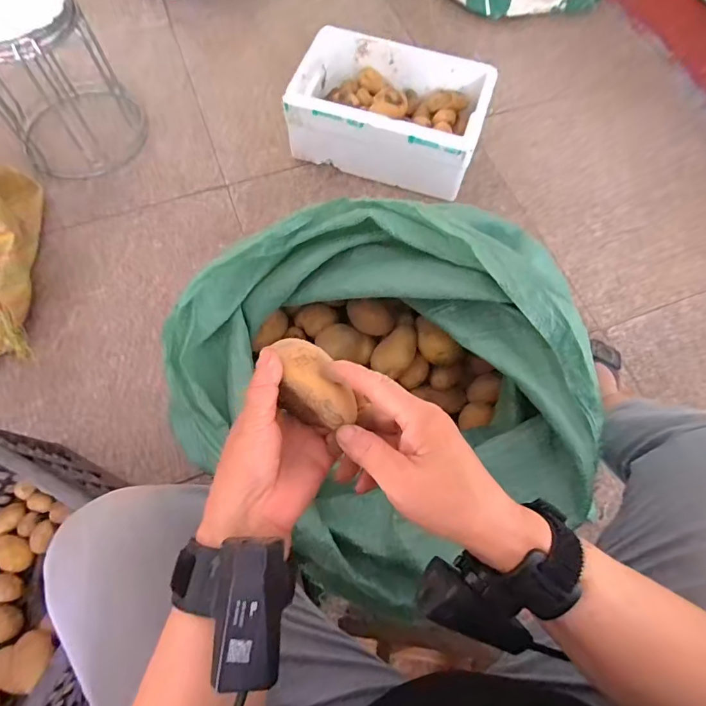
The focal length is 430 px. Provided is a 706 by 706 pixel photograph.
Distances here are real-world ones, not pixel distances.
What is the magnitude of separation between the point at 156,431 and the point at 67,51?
2.380ft

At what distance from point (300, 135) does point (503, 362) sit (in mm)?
765

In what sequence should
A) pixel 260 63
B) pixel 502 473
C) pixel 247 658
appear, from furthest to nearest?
pixel 260 63
pixel 502 473
pixel 247 658

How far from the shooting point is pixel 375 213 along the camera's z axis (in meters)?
0.443

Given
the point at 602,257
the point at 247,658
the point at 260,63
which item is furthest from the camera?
the point at 260,63

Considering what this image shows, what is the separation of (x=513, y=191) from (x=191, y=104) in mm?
826

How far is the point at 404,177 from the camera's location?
991 mm

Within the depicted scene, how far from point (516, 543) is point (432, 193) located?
0.892 metres

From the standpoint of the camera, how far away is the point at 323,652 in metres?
0.351

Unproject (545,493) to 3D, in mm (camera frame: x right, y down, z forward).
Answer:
(194, 142, 435)

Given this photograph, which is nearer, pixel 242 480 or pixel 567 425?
pixel 242 480

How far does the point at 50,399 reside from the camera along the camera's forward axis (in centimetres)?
78.9

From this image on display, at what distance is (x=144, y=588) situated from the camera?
11.35 inches

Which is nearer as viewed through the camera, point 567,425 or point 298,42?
point 567,425

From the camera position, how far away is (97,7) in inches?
44.36

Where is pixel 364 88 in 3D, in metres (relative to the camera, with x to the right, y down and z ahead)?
(0.027, -0.600, 0.978)

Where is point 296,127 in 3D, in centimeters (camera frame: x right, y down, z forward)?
(-12.4, -49.3, 94.3)

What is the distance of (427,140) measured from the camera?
0.862m

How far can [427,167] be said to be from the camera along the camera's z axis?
3.100ft

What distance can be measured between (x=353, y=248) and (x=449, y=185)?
0.575 m

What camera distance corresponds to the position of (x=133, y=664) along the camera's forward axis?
0.277m

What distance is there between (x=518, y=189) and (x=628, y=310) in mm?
391
